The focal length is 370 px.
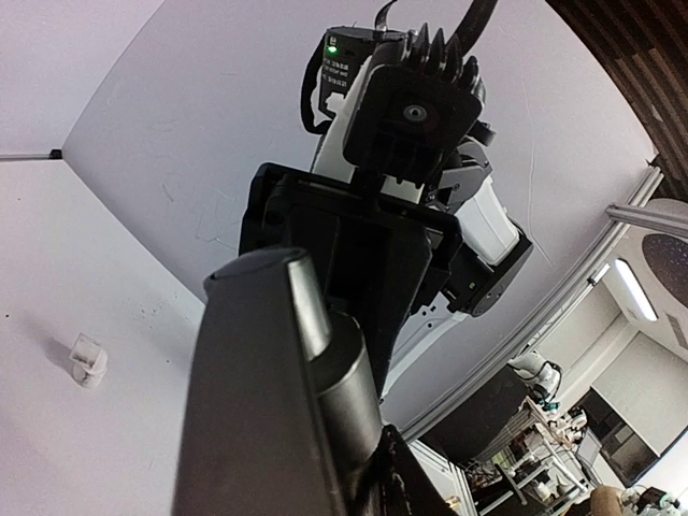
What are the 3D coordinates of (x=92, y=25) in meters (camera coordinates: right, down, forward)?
(-0.458, -0.429, 0.496)

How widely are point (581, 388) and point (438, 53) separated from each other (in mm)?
6456

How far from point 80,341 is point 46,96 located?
53.0 cm

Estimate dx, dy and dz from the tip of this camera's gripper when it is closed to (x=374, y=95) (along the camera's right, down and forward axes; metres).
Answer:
(0.011, -0.097, 0.006)

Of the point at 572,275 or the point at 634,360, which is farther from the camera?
the point at 634,360

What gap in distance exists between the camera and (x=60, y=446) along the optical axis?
26.2 centimetres

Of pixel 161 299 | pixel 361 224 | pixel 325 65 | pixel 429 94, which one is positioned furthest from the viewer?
pixel 161 299

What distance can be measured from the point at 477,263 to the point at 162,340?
0.475 m

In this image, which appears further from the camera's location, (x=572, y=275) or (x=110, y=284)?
(x=572, y=275)

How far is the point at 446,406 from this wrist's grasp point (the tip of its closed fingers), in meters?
0.757

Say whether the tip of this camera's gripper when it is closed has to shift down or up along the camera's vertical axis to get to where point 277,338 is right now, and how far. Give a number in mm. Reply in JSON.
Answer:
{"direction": "up", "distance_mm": 39}

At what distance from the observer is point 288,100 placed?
0.647m

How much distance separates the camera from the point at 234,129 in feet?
2.167

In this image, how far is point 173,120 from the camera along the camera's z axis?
659 millimetres

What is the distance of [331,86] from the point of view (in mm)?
190

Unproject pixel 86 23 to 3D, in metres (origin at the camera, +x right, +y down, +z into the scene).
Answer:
(-0.460, -0.424, 0.478)

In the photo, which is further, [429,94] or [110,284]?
[110,284]

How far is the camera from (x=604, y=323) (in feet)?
14.957

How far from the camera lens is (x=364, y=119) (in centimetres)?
10.9

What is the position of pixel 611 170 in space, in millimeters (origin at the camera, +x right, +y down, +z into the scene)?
(606, -178, 631)

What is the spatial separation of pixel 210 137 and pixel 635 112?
2.546 meters

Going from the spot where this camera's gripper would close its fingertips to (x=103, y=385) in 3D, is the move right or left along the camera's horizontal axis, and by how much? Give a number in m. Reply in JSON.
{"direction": "left", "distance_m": 0.285}

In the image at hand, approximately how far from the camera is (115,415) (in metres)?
0.351

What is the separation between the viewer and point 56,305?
39.3 cm

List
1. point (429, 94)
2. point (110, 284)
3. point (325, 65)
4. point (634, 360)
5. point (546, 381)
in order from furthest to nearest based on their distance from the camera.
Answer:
point (634, 360) → point (546, 381) → point (110, 284) → point (325, 65) → point (429, 94)

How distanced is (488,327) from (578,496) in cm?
170.7

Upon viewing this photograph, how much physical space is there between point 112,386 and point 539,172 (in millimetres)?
806
